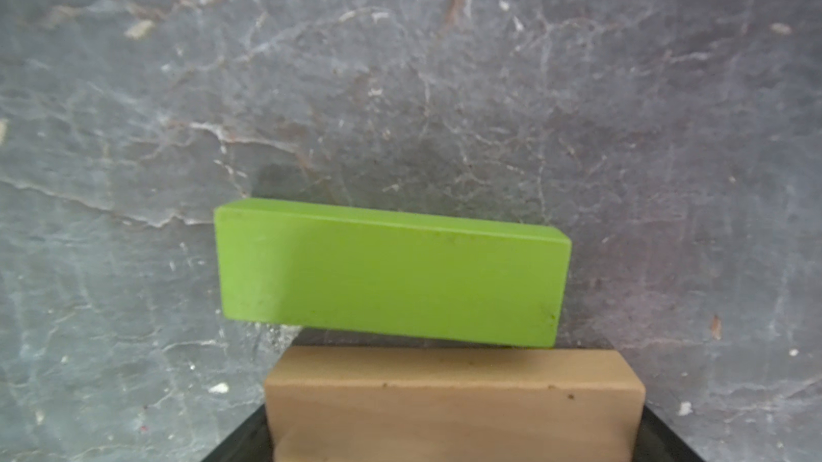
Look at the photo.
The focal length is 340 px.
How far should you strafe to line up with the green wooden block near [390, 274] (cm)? left by 1.5
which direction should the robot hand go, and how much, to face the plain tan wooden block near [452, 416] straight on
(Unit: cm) left by 0.1 / up by 1.2
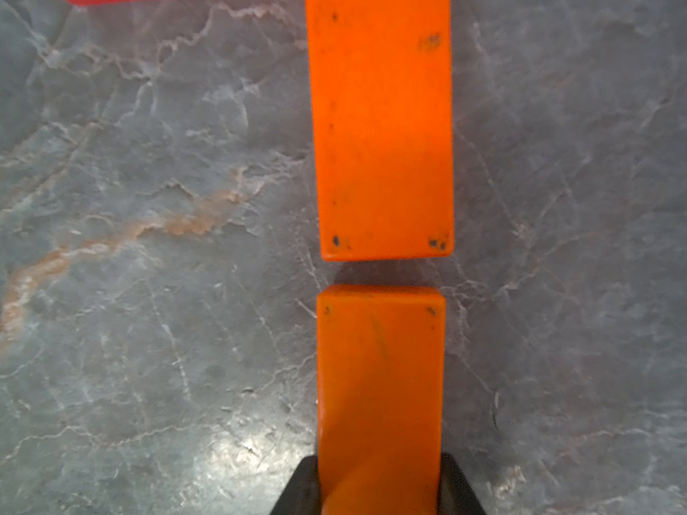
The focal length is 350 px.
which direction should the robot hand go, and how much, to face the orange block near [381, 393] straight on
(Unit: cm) left by 0.0 / up by 3.4
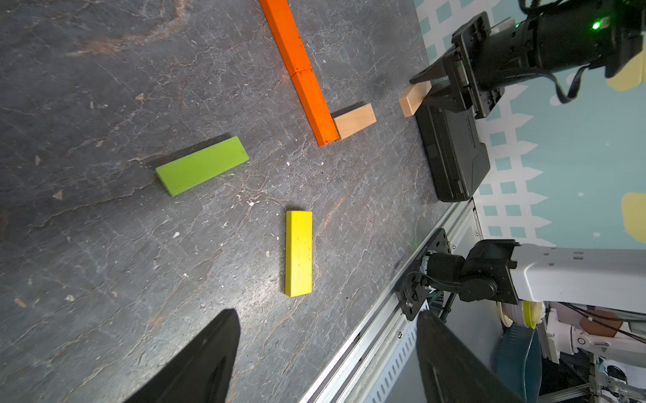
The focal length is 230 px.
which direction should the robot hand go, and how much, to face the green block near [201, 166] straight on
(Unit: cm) left by 11.1 / up by 1.9
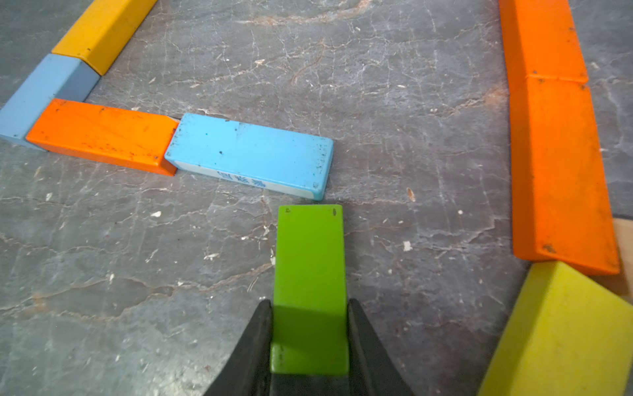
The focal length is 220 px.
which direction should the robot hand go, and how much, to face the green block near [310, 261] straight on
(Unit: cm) left by 0.1 / up by 2.2
